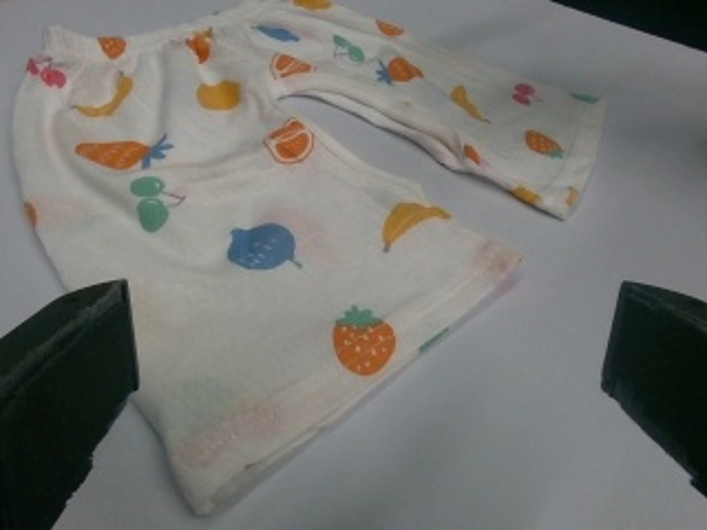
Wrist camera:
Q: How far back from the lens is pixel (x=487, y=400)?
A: Approximately 6.8 inches
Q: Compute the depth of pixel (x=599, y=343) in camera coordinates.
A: Approximately 7.9 inches
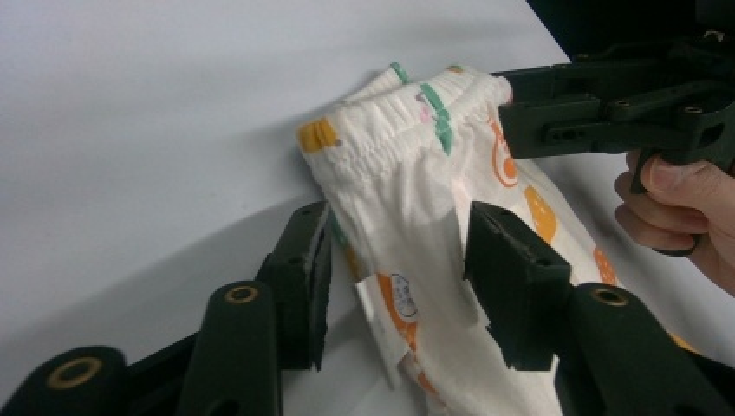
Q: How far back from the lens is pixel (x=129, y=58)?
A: Approximately 4.2 inches
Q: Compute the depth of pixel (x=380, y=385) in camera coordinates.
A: Approximately 4.2 inches
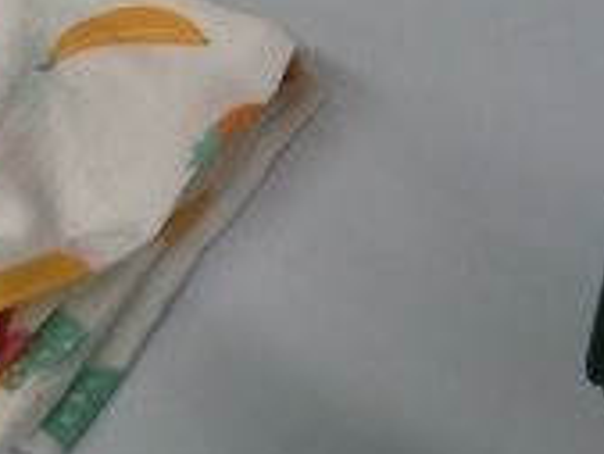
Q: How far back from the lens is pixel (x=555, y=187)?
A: Approximately 7.6 inches
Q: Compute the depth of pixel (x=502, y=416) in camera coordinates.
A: Approximately 6.6 inches
